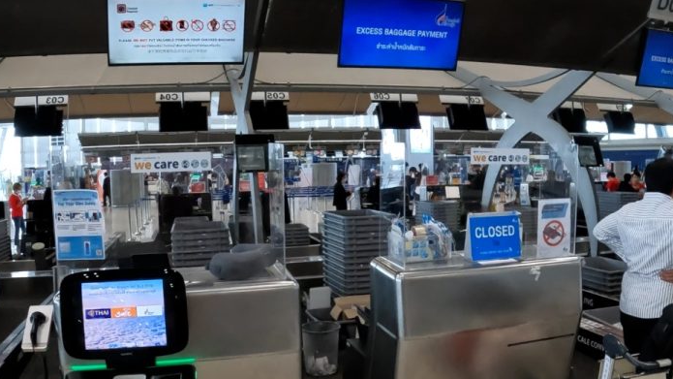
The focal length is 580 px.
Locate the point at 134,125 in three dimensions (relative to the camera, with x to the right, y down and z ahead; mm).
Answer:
(-8081, -2543, 24579)

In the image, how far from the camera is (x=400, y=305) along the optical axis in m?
3.20

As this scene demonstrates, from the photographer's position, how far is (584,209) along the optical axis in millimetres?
10277

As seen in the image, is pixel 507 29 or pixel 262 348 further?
pixel 507 29

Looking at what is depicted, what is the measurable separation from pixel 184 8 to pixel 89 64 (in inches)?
295

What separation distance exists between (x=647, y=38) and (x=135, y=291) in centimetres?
617

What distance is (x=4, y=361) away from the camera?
14.0 feet

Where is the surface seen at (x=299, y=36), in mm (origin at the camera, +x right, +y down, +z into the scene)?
(-402, -1728, 6780)

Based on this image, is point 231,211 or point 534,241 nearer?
point 534,241

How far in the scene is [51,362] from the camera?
5.04 m

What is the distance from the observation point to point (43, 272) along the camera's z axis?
7570 mm

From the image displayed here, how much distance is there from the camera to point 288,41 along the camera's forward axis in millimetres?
6826

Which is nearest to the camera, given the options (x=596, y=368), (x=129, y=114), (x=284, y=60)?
(x=596, y=368)

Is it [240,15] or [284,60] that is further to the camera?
[284,60]

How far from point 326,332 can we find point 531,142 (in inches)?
373

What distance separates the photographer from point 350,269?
591cm

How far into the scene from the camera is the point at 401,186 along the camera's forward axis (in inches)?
177

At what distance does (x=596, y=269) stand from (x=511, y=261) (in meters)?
2.55

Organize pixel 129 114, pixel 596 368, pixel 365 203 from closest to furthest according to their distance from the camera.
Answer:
pixel 596 368, pixel 365 203, pixel 129 114

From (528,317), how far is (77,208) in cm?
271

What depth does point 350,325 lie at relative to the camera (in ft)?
16.7

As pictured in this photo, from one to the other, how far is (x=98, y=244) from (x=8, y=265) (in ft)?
20.4

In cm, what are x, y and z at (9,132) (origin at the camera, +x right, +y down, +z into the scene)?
(-1331, -230, 2546)
